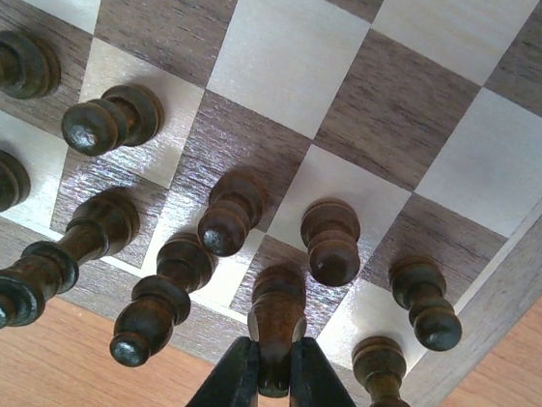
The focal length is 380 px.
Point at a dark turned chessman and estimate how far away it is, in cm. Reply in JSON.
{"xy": [14, 293], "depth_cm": 7.2}
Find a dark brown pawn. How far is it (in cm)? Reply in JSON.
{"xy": [415, 278], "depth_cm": 10.3}
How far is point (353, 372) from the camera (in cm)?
12.1
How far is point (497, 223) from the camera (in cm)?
10.3
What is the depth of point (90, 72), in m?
0.097
